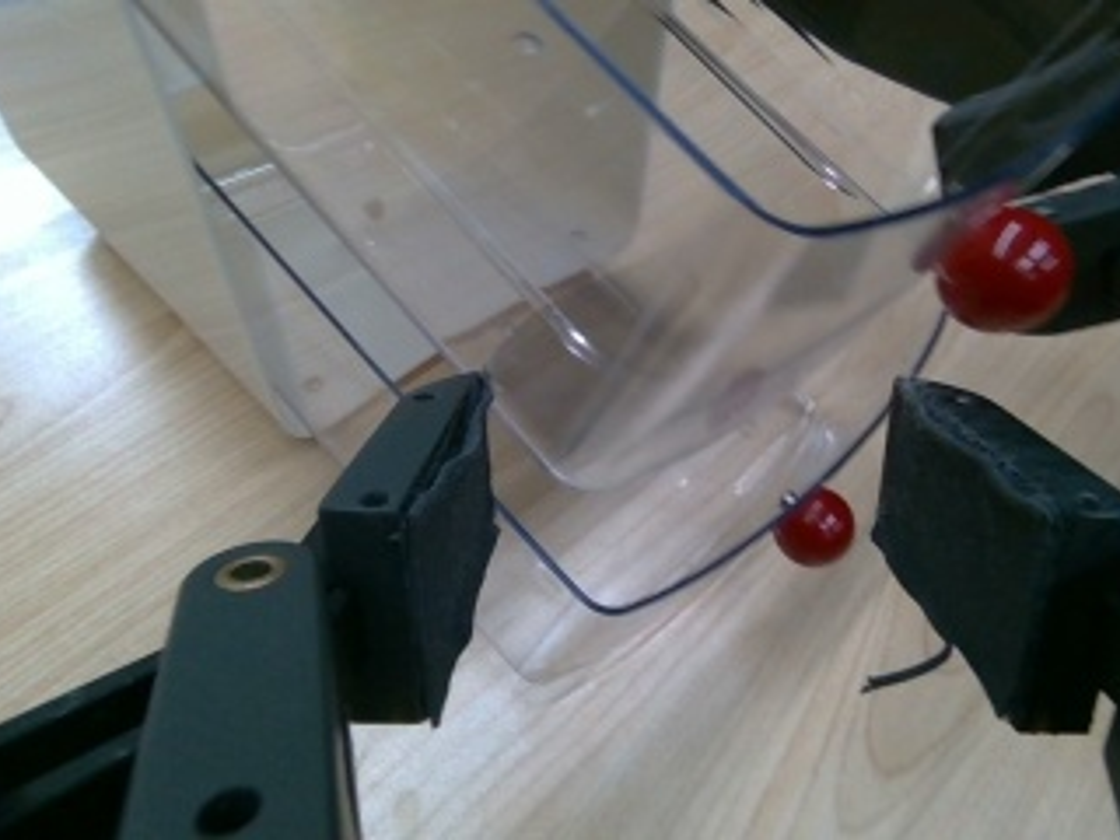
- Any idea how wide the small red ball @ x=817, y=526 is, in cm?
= 1.7
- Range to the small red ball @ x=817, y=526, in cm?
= 15.4
